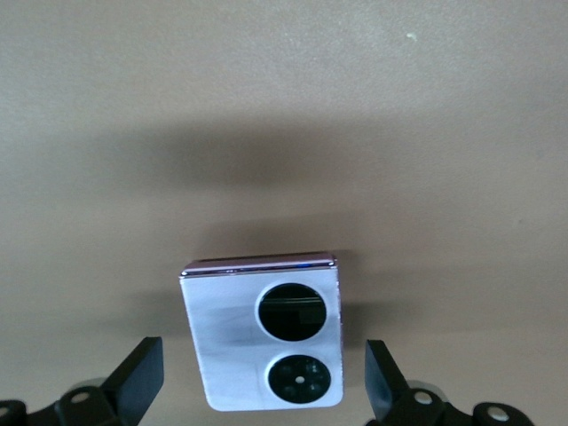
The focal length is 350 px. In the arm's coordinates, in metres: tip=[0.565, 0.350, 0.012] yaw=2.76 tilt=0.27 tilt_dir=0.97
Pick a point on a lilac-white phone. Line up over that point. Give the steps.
Lilac-white phone: pixel (262, 334)
Going straight down, the gripper lands at: (265, 344)
Offset right in the picture ~ -0.001 m
Offset up in the picture ~ 0.006 m
Picture right, in the arm's axes = (cos(yaw), sin(yaw)) = (cos(2.76), sin(2.76)) = (-0.928, 0.372)
Picture up, in the arm's axes = (-sin(yaw), cos(yaw)) = (-0.372, -0.928)
Move = offset right * picture right + offset up * picture up = -0.001 * (-0.928, 0.372) + 0.006 * (-0.372, -0.928) = (-0.001, -0.006) m
Target = tip + move = (0.565, 0.350) + (-0.001, -0.006) = (0.564, 0.344) m
Length of the move = sqrt((-0.001)**2 + (-0.006)**2) = 0.006 m
Lined up already (within 0.02 m)? 0.006 < 0.02, so yes
